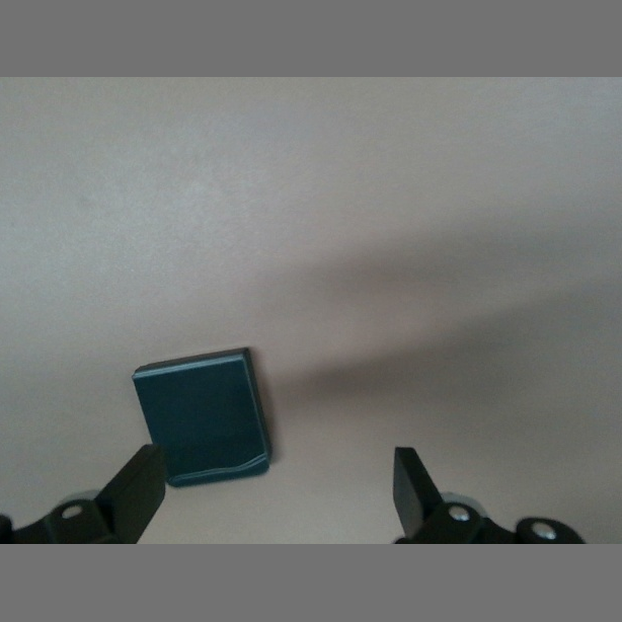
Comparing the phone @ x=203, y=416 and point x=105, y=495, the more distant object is the phone @ x=203, y=416.
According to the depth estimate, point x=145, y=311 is 247 mm from the camera.
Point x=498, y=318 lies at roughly 243 mm from the camera.
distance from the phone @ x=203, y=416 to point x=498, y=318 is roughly 194 mm
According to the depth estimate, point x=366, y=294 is 242 mm from the camera.
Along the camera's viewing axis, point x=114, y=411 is 261 mm out.
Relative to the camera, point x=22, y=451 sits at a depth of 268 mm.
